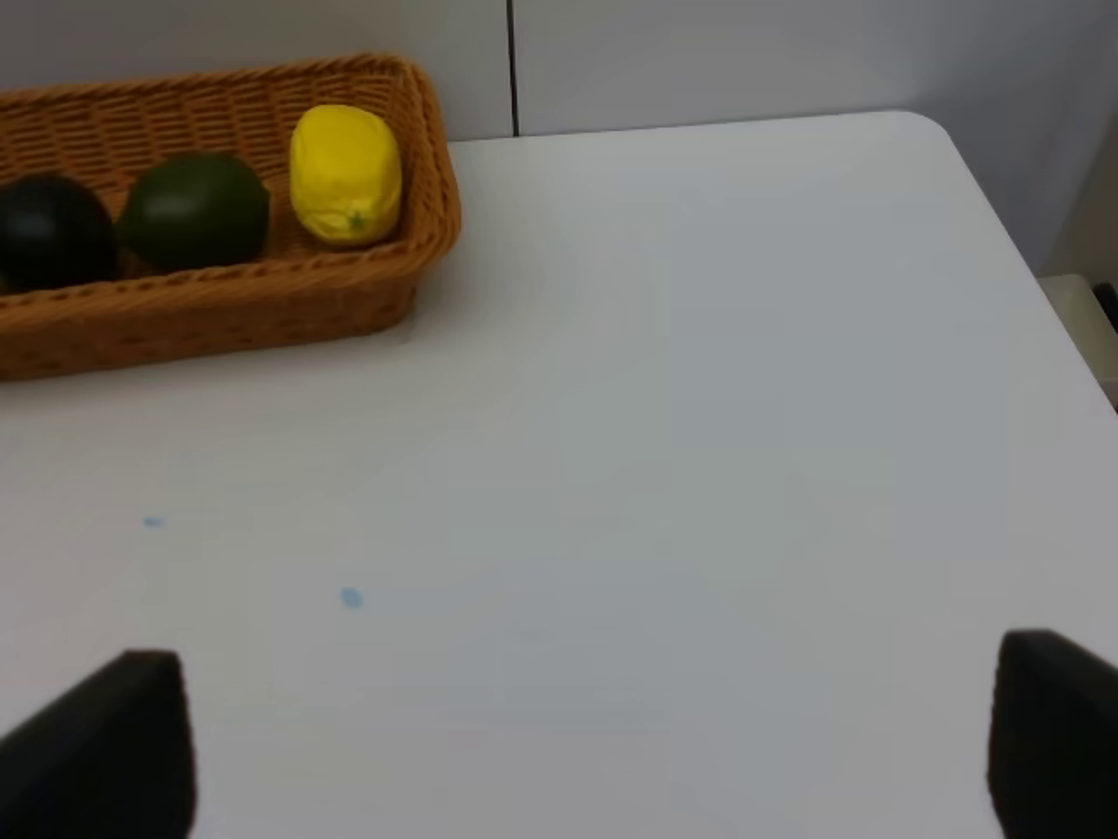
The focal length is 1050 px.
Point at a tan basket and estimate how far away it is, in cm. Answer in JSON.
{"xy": [98, 135], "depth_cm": 59.8}
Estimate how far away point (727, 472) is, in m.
0.490
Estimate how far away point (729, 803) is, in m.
0.384
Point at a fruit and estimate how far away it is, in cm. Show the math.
Location: (346, 175)
Edge pixels: (290, 175), (400, 175)
Span in the image = 400 − 290 = 110 px
Physical span ≈ 5.6 cm
Distance from the camera = focal length × physical span / span in the image = 1050 × 5.6 / 110 = 53.5 cm
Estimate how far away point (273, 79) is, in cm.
60.6
